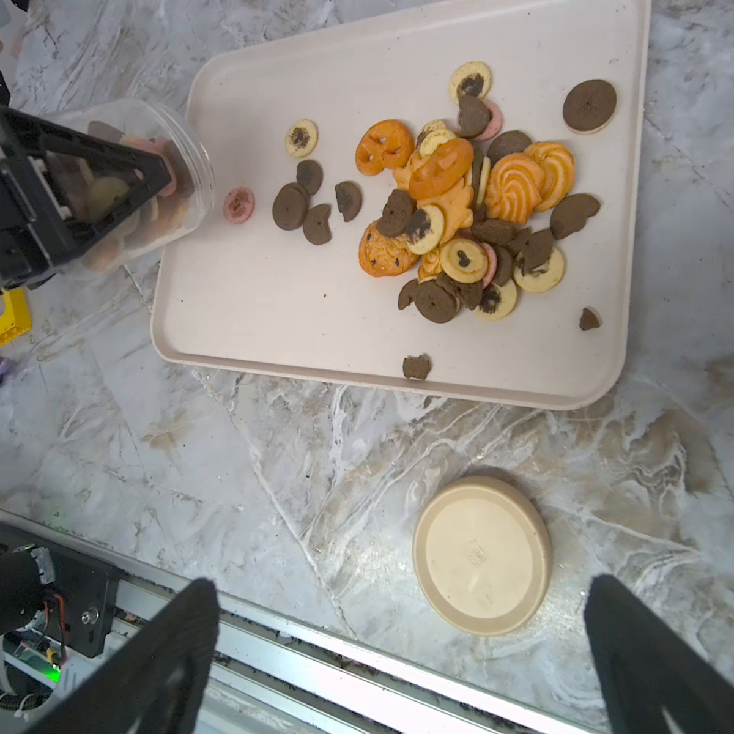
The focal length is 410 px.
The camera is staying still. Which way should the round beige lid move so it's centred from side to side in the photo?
left
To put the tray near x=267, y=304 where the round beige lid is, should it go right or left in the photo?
right
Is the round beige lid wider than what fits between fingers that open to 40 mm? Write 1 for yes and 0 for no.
1
